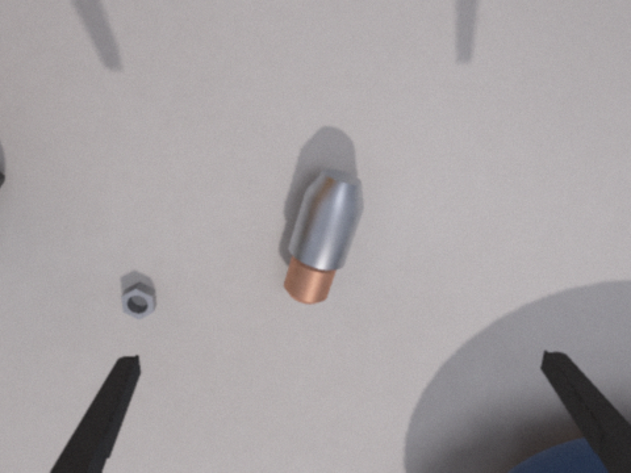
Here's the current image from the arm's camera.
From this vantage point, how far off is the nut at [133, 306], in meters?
Maybe 0.179 m.
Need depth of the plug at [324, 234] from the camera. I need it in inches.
Close to 6.1 in.
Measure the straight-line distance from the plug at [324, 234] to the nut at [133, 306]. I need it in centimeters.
I get 6.8 cm.
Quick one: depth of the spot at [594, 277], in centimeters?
18.5 cm from the camera.
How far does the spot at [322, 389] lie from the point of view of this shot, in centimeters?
Its depth is about 19.8 cm.
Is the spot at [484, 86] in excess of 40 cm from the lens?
nope
